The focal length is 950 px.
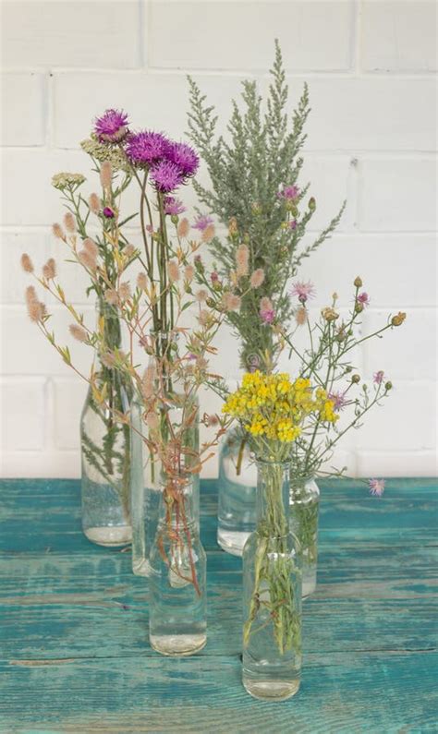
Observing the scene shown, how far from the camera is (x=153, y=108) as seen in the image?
4.53 ft

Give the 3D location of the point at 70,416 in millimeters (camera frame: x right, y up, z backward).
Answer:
(-233, -78, -1497)

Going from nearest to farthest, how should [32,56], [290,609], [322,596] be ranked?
1. [290,609]
2. [322,596]
3. [32,56]

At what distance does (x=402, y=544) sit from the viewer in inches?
46.8

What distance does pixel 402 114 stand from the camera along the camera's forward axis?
1.40 metres

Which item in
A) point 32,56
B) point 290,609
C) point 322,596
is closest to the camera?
point 290,609

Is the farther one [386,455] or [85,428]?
[386,455]

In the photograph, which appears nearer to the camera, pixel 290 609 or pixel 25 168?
pixel 290 609

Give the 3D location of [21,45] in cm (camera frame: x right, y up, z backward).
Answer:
(-28, 46, -137)

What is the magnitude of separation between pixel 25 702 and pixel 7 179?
813 mm

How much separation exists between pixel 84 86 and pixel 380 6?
44 cm

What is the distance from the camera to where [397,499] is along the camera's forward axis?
1.35 m

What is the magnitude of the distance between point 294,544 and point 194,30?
2.67 feet

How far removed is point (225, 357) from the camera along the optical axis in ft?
4.82

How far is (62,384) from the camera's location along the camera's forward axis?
1478 millimetres

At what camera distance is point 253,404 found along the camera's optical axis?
2.62 ft

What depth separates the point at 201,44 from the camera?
1366 millimetres

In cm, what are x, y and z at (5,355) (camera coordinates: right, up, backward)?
(-33, 2, -147)

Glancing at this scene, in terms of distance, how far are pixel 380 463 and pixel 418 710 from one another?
2.35 ft

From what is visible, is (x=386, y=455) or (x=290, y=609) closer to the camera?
(x=290, y=609)

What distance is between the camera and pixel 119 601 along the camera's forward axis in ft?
3.41

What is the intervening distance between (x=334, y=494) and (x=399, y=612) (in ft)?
1.22

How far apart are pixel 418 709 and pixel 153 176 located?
1.79 feet
